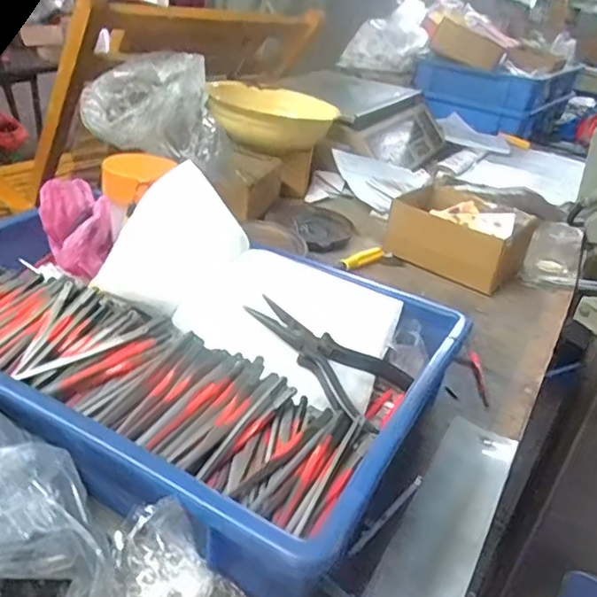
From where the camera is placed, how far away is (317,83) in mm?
1207

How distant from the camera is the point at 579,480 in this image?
51.88 inches

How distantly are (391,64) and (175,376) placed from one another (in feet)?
3.652

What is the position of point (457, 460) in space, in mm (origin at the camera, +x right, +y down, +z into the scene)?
(119, 121, 440)

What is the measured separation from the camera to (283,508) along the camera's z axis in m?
0.341

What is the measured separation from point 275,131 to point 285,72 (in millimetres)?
435

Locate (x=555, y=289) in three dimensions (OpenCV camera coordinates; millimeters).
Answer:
(307, -11, 703)

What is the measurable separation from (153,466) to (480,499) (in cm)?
22.9

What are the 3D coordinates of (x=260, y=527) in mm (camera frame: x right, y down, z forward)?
(-19, 113, 291)

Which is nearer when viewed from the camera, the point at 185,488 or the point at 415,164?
the point at 185,488

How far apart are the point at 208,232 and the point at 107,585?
298 millimetres

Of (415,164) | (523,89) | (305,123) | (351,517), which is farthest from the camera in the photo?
(523,89)

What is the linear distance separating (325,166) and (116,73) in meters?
0.328

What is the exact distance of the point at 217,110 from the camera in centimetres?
78.9

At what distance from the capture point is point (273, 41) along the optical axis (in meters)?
1.125

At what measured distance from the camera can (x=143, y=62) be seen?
0.737m

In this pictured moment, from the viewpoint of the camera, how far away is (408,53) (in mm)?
1271

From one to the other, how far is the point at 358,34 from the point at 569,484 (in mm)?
1101

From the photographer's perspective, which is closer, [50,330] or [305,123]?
[50,330]

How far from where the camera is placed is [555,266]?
29.58 inches

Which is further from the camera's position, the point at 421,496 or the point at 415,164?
the point at 415,164

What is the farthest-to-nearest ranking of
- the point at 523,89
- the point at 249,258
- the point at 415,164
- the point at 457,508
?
the point at 523,89
the point at 415,164
the point at 249,258
the point at 457,508

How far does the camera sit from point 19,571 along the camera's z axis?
27.1 cm
